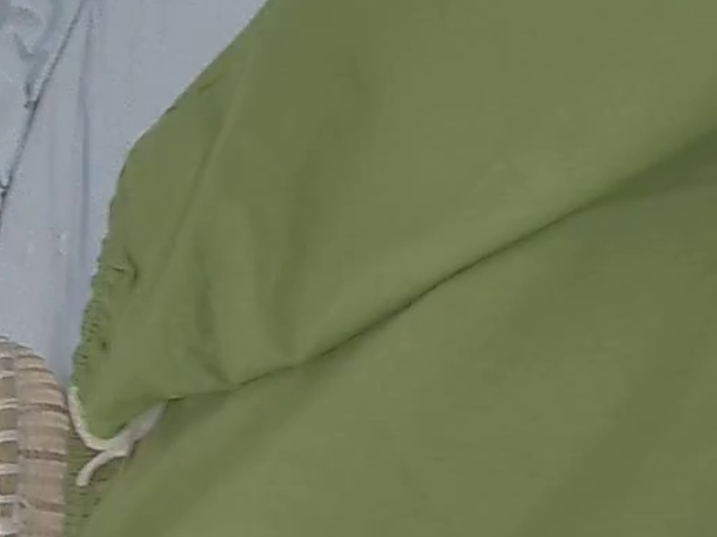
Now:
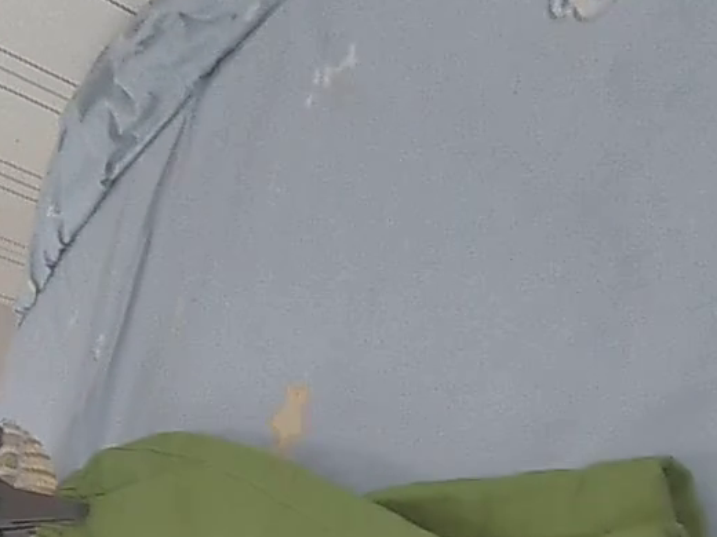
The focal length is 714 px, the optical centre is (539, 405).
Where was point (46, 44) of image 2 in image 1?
out of view
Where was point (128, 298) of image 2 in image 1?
[81, 181]
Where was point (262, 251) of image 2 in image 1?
[200, 55]
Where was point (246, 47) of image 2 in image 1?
out of view
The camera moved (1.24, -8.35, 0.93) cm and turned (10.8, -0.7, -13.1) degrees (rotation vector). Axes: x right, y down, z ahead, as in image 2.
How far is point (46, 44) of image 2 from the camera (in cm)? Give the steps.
Match in image 1: out of view, so can't triangulate
Estimated depth ≈ 120.5 cm
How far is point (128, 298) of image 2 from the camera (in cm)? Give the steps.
Match in image 1: (81, 181)
Lens distortion: too large to triangulate
Estimated depth ≈ 59.9 cm
